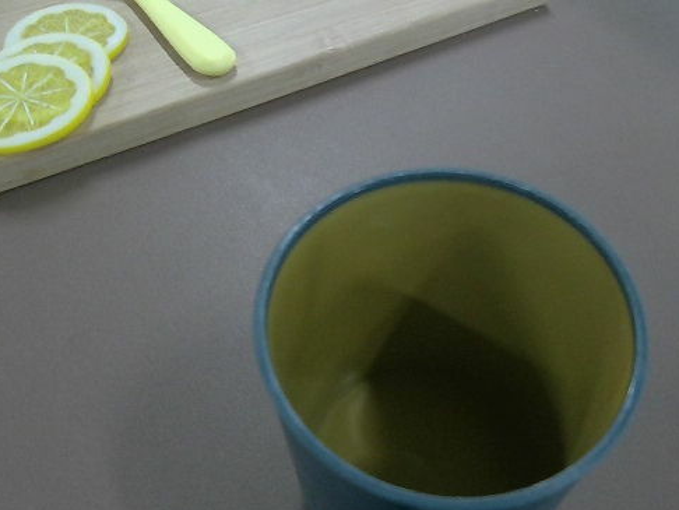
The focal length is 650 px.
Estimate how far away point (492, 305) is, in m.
0.189
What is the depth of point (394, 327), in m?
0.206
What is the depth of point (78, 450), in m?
0.213
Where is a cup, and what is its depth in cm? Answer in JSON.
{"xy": [451, 327], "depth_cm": 20.4}
